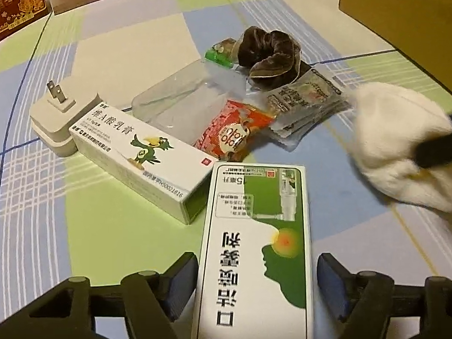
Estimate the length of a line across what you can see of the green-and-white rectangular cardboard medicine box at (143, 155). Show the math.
Physical size ≈ 4.5 cm
Edges: (126, 185), (159, 130)
Size in pixels = √((159 − 126)² + (185 − 130)²) = 64 px
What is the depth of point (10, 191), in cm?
21.3
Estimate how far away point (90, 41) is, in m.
0.347
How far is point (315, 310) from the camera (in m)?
0.171
